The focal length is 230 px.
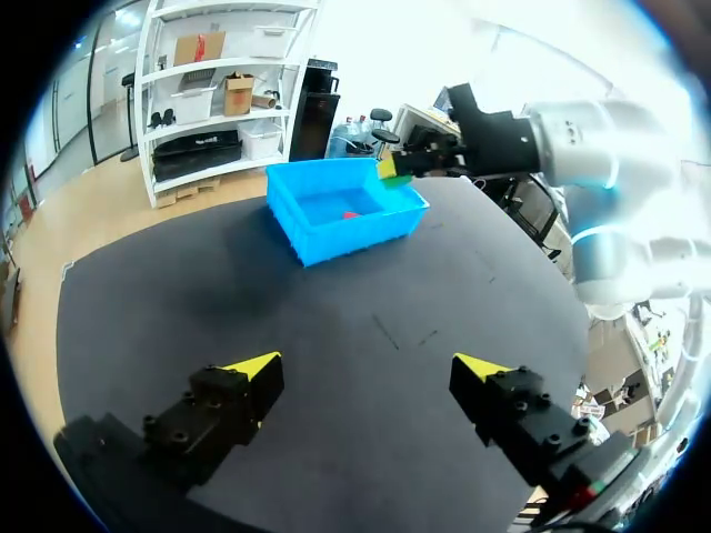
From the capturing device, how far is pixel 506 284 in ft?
1.392

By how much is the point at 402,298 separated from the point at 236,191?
1.631m

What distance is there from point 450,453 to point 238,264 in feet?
1.158

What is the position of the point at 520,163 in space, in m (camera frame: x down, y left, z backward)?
(-0.102, -0.146, -0.168)

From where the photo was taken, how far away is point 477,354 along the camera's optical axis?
0.963 feet

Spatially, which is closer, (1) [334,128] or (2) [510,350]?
(2) [510,350]

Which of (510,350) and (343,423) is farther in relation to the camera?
(510,350)

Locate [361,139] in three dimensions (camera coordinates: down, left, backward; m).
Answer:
(-1.309, 0.044, -2.050)

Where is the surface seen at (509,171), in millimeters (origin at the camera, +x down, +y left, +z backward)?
(-97, -138, -180)

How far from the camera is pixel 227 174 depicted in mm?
1538

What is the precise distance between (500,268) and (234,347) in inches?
20.08

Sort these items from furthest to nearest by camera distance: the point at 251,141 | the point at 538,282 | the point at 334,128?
the point at 334,128
the point at 251,141
the point at 538,282

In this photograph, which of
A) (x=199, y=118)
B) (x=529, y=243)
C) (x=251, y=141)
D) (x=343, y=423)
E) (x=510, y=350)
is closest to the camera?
(x=343, y=423)

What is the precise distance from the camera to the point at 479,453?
0.197 metres

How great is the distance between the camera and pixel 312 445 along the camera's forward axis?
0.174 metres

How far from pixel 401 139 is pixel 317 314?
296.9 centimetres

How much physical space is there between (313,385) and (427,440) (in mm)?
139

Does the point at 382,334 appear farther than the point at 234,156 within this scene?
No

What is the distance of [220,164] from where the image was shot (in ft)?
4.455

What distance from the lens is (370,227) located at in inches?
12.75

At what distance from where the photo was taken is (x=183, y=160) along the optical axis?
43.82 inches

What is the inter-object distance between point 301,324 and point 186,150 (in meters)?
1.712

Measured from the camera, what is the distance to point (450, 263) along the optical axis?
407 millimetres
